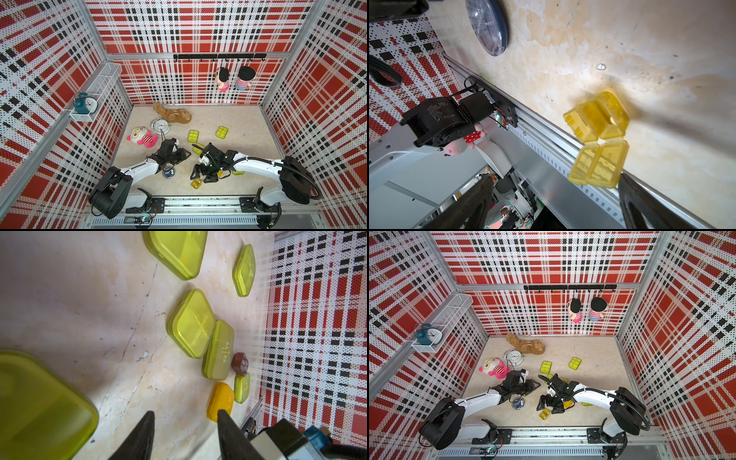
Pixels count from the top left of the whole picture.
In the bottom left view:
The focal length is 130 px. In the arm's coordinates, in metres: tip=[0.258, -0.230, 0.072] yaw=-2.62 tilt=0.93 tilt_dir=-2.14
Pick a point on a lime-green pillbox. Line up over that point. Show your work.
Lime-green pillbox: at (40, 405)
Spot straight below the gripper: (140, 392)
Offset right in the picture ≈ -0.069 m
Offset up in the picture ≈ 0.022 m (as if seen from straight overhead; perspective puts the point's pixel below the landing spot)
Picture right, in the arm's axes = (cos(yaw), sin(yaw)) = (cos(-2.62), sin(-2.62)) = (-0.867, -0.498)
Picture up, in the arm's axes = (-sin(yaw), cos(yaw)) = (0.498, -0.867)
Move = offset right × picture right + offset up × picture up = -0.069 × (-0.867, -0.498) + 0.022 × (0.498, -0.867) = (0.071, 0.015) m
Target = tip + move = (0.258, -0.230) + (0.071, 0.015) = (0.329, -0.215) m
Distance to move = √(0.071² + 0.015²) = 0.073 m
Lined up to begin with (within 0.02 m)? 0.073 ≥ 0.02, so no
